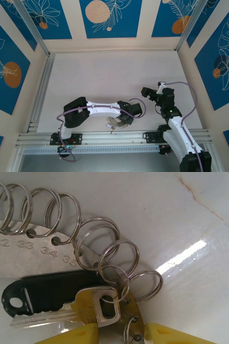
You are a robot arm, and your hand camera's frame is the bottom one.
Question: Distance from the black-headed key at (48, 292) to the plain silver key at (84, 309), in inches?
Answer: Best guess: 0.8 inches.

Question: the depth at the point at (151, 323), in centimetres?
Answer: It's 8.5 centimetres away.

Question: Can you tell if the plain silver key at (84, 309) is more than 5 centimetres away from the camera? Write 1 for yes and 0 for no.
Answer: 1

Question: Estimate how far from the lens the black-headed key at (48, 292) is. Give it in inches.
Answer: I'd say 3.4 inches.

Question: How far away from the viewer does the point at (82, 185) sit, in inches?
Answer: 3.4 inches, roughly.

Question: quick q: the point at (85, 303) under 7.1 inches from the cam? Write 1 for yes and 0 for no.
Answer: 1

